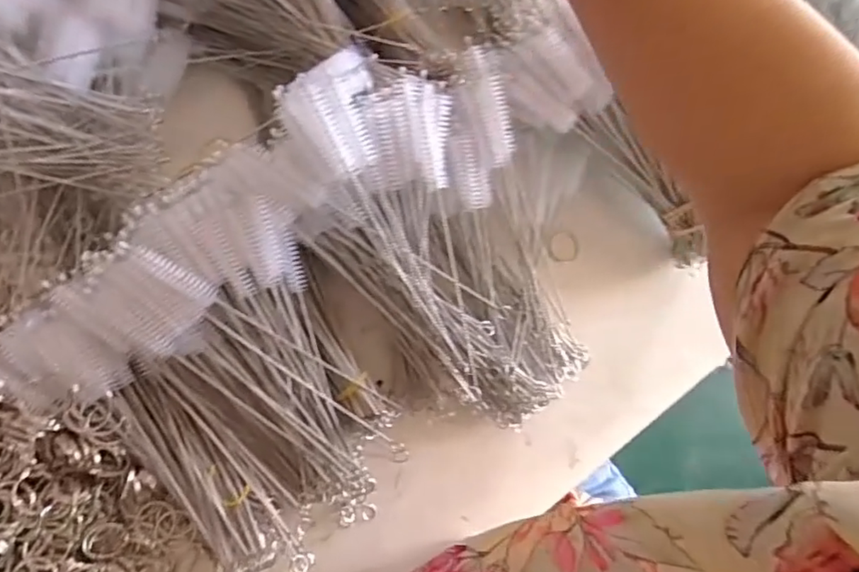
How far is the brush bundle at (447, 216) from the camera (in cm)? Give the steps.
Edge pixels: (329, 56), (553, 398)
Real span: about 26.0 cm
Span in the image = sqrt((553 - 329)^2 + (398 - 56)^2) = 409 px
Focal length: about 570 px
Depth = focal length * real span / span in the image = 570 * 26.0 / 409 = 36.2 cm
